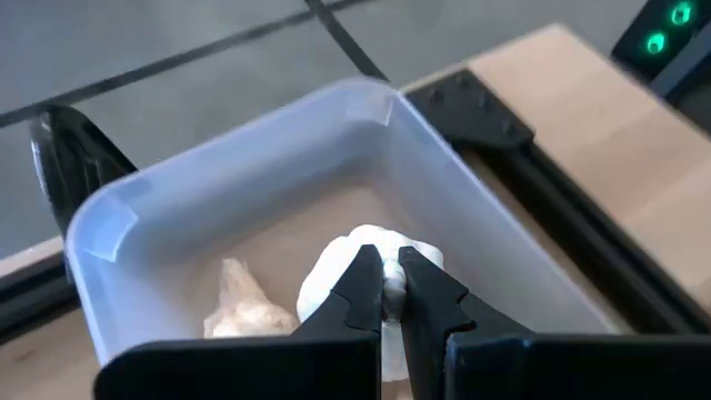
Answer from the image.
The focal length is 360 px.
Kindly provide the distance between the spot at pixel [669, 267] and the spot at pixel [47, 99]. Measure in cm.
190.3 centimeters.
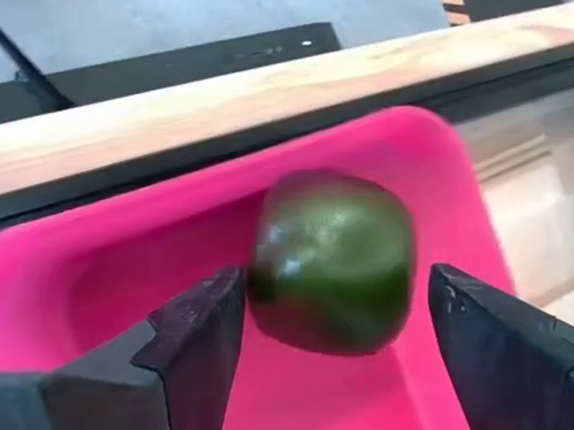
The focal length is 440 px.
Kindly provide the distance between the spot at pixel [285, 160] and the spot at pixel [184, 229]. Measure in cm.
5.4 centimeters.
